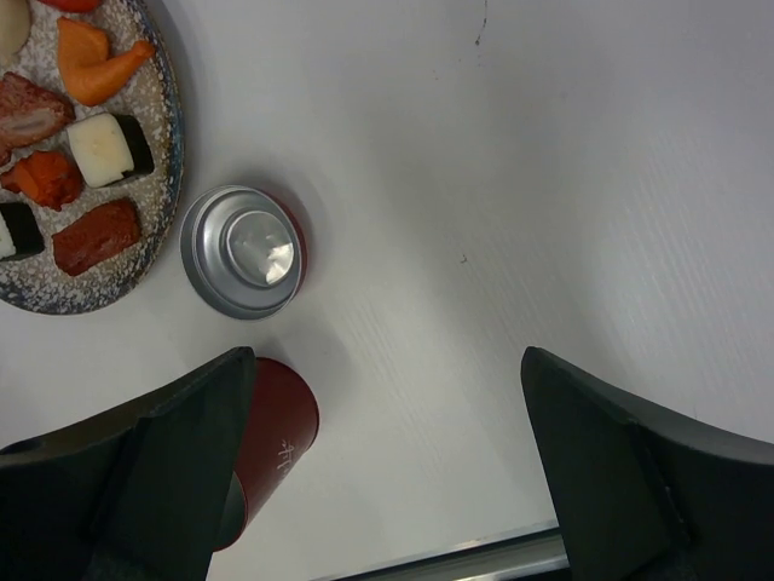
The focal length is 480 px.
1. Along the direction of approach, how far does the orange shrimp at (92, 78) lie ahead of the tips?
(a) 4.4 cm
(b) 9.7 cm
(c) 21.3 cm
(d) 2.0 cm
(c) 21.3 cm
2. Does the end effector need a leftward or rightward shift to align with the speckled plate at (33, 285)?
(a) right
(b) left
(b) left
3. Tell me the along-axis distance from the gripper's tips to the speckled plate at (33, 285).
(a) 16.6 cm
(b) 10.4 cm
(a) 16.6 cm
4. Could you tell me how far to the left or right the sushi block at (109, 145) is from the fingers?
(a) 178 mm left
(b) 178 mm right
(a) 178 mm left
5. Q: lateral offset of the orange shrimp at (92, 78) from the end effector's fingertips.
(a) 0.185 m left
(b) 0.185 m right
(a) 0.185 m left
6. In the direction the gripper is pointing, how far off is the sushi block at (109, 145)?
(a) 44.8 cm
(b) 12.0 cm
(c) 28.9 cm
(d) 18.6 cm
(d) 18.6 cm
